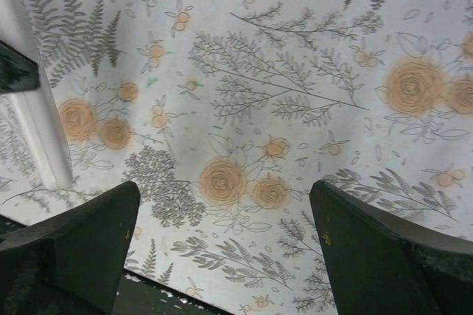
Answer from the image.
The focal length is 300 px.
<question>Should you shift left or right to be lined up with the floral cloth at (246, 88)?</question>
<answer>right</answer>
<question>What's the camera depth reading for the floral cloth?</question>
<answer>0.255 meters</answer>
